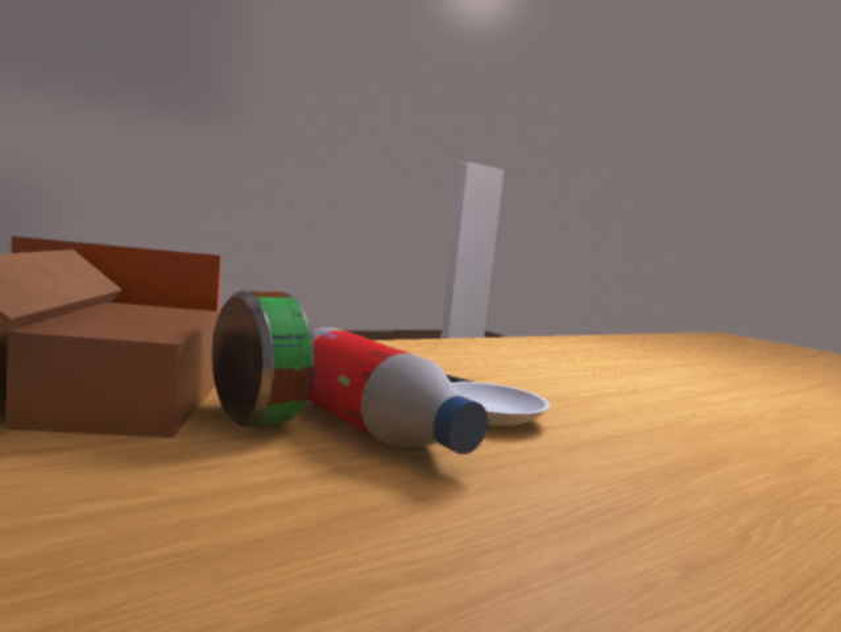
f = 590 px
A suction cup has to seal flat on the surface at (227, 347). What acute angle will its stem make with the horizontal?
0°
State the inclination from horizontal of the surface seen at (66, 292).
37°
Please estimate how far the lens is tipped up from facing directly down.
83°
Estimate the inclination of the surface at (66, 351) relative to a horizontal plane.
90°
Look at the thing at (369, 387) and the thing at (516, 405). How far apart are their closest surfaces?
30 mm
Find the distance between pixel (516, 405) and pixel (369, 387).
161 mm
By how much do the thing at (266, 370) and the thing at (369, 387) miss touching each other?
16 mm
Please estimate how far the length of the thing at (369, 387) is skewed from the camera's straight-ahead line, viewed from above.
40°
